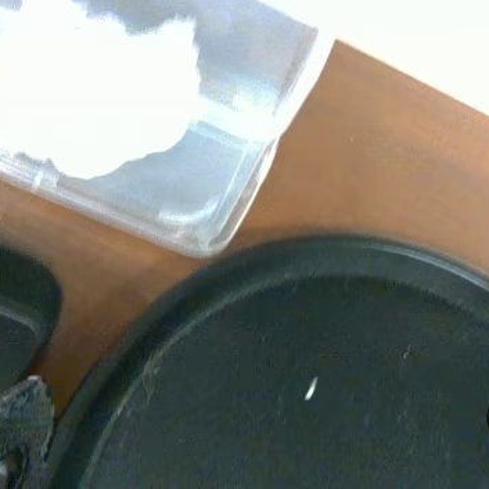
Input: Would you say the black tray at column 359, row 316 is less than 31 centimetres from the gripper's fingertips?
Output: yes
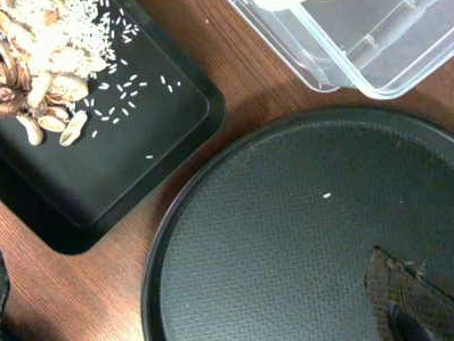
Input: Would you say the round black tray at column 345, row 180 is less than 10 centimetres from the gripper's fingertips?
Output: no
